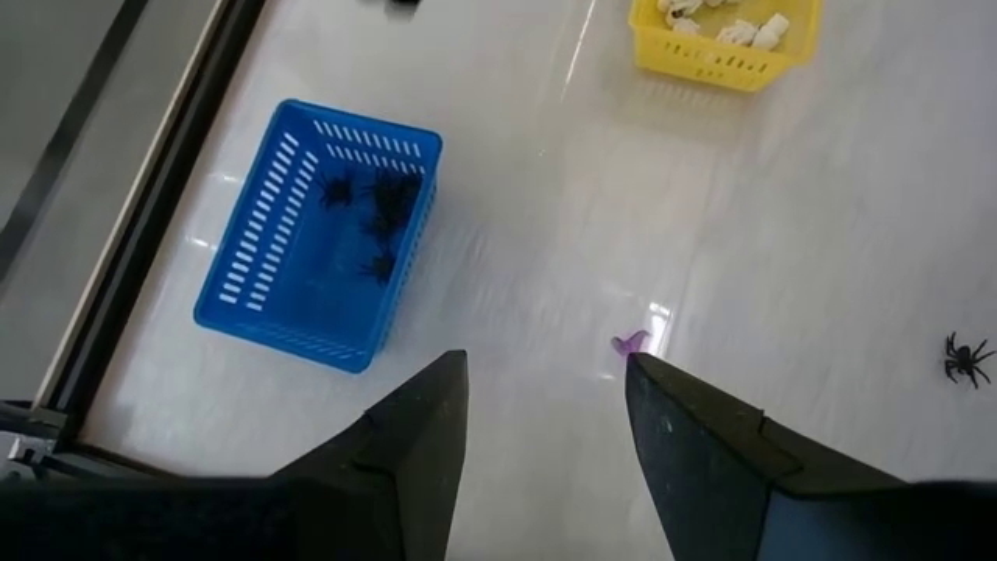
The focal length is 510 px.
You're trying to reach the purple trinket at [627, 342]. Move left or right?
right

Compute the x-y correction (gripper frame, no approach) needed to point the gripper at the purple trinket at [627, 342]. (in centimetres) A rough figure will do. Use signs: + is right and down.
7, 9

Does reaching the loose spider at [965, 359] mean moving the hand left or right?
right

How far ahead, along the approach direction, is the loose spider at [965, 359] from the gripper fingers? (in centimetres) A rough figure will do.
19

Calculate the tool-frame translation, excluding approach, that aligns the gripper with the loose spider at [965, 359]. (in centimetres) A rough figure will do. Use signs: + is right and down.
28, 10

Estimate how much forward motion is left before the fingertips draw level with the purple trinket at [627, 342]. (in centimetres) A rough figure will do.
21

